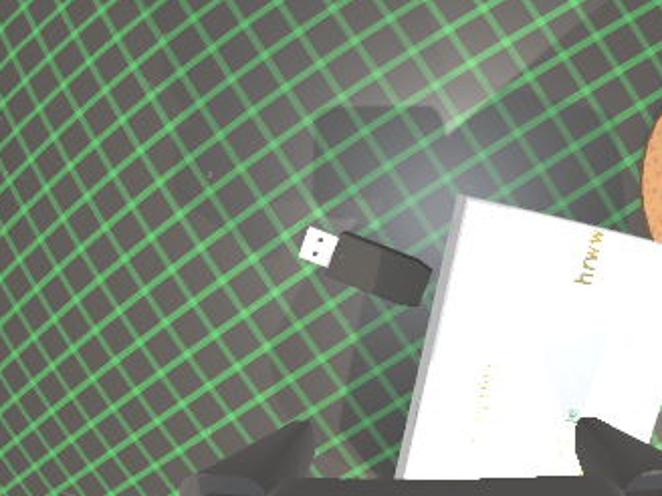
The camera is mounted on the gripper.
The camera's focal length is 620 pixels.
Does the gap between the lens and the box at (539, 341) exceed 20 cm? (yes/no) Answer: No
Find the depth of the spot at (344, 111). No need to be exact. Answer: 23 cm
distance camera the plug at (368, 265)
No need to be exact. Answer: 22 cm
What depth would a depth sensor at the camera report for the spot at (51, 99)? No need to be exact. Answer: 25 cm
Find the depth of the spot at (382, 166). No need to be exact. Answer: 23 cm
